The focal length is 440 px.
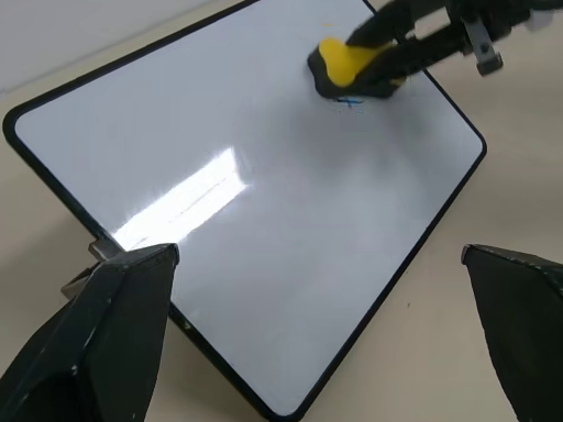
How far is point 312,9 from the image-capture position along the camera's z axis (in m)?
0.31

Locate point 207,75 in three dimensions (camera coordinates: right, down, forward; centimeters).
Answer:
(-4.3, -7.8, 25.1)

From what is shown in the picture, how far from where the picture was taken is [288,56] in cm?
28.8

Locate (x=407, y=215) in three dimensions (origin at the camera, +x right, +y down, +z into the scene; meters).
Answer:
(0.087, 0.004, 0.298)

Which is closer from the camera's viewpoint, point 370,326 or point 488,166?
point 370,326

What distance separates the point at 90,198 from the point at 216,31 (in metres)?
0.13

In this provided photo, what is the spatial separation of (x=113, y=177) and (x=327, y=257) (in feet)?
0.41

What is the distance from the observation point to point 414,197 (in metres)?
0.31

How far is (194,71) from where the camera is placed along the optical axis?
0.25 m

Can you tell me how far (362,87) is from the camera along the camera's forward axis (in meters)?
0.28

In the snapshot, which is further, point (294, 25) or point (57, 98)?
point (294, 25)

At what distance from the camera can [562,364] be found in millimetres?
67

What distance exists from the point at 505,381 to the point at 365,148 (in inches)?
8.91

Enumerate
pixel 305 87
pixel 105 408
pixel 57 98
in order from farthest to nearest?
pixel 305 87 → pixel 57 98 → pixel 105 408

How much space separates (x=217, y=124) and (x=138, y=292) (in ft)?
0.59

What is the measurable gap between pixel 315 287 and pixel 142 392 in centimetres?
17.0

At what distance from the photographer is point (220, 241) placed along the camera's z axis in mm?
223

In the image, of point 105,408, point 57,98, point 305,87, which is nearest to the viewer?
point 105,408

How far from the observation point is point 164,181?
218 mm

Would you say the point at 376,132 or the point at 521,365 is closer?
the point at 521,365

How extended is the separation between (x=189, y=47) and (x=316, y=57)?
3.24 inches

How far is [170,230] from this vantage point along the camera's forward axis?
0.21 metres

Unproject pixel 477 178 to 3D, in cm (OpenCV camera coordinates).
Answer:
(16.3, -2.7, 35.6)
